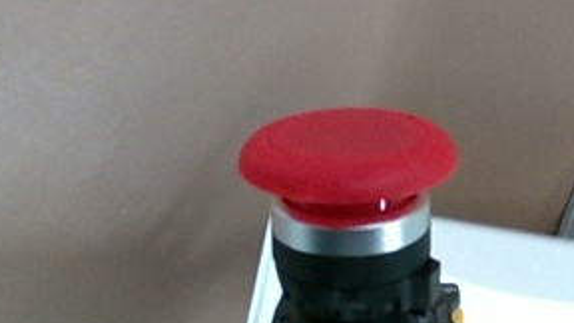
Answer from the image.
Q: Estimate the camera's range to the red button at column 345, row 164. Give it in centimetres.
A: 13.6 cm
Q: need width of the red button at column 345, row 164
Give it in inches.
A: 1.6 in
